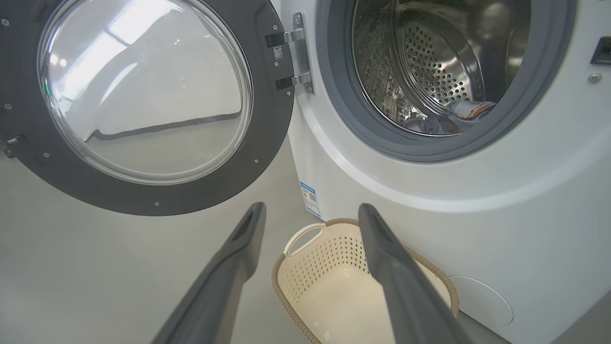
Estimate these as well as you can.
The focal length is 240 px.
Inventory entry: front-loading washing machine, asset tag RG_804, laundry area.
Compare the depth of the drum at (x=429, y=61) and pixel (x=199, y=197); which is closer to the camera? Pixel (x=199, y=197) is closest.
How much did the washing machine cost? The photo can't show how much the washing machine cost.
What's the depth to pixel (x=103, y=259)? The depth is 68.6cm.
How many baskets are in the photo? There is one basket in the photo.
I need to know if pixel (x=449, y=49) is closer than 34cm to the camera. Yes or no? No
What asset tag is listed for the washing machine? The asset tag listed for the washing machine is RG_804.
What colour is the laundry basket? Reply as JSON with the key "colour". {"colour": "beige"}
